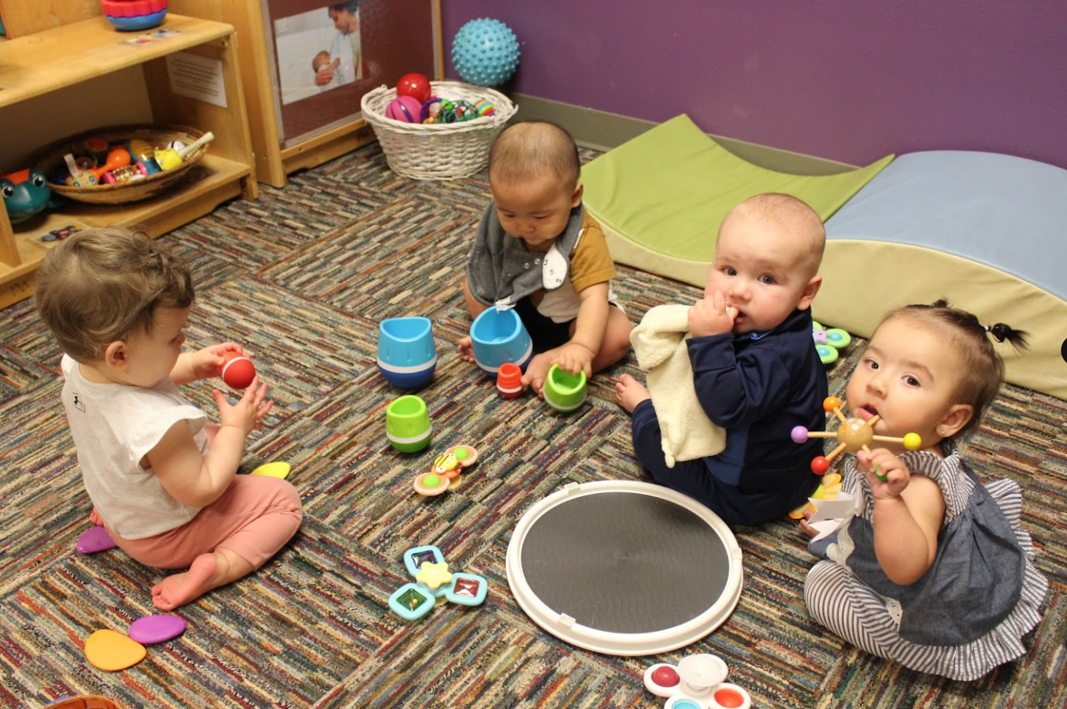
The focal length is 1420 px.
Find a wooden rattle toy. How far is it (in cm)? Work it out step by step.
Position in the image: (850, 437)
Opposite edges: (790, 433), (922, 440)
Span in the image = sqrt((922 - 790)^2 + (440 - 433)^2) = 132 px
True span: about 17.0 cm
Depth = focal length * true span / span in the image = 1420 * 17.0 / 132 = 182.9 cm
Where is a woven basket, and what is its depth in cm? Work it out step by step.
Position in the image: (122, 188)
Opposite edges: (38, 168), (207, 147)
Span in the image = sqrt((207 - 38)^2 + (168 - 147)^2) = 170 px
True span: about 35.1 cm
Depth = focal length * true span / span in the image = 1420 * 35.1 / 170 = 293.2 cm
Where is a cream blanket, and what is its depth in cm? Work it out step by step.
Position in the image: (675, 384)
Opposite edges: (653, 308), (694, 459)
Span in the image = sqrt((694 - 653)^2 + (459 - 308)^2) = 156 px
True span: about 23.6 cm
Depth = focal length * true span / span in the image = 1420 * 23.6 / 156 = 214.8 cm
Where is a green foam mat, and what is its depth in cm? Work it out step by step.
Position in the image: (690, 195)
Opposite edges: (586, 206), (891, 159)
Span in the image = sqrt((891 - 586)^2 + (206 - 159)^2) = 309 px
True span: about 66.1 cm
Depth = focal length * true span / span in the image = 1420 * 66.1 / 309 = 303.8 cm
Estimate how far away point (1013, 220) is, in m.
2.603
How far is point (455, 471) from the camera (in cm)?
228.4
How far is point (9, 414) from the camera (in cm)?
243.3
